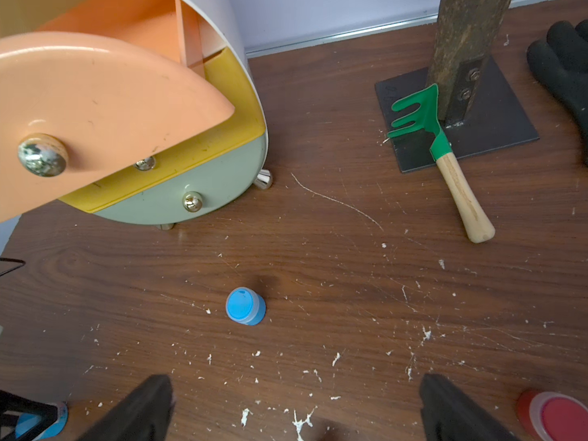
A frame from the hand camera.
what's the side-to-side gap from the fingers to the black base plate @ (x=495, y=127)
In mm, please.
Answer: 243mm right
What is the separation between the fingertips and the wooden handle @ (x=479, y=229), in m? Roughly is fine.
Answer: 0.26m
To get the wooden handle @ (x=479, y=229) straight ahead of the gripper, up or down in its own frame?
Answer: down
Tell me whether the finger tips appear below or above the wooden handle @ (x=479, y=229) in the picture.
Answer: below
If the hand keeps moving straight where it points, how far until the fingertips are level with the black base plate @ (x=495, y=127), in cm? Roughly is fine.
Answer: 27cm
